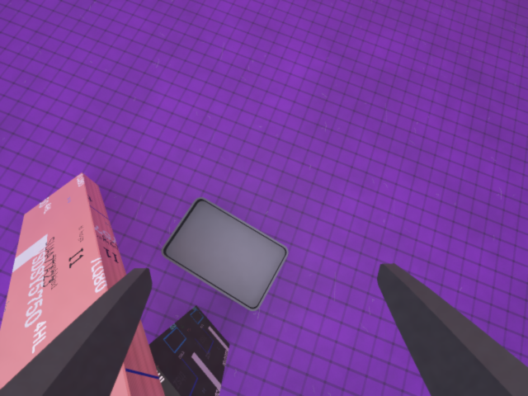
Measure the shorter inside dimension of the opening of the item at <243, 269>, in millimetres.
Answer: 59
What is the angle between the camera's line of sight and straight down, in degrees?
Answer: 15
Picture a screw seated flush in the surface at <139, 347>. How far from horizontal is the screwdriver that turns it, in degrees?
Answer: 0
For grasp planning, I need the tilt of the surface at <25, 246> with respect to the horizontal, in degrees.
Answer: 39
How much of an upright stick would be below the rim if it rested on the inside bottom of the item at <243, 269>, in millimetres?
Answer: 8
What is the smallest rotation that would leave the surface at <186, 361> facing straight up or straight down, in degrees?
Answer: 90
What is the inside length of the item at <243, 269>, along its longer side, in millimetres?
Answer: 95
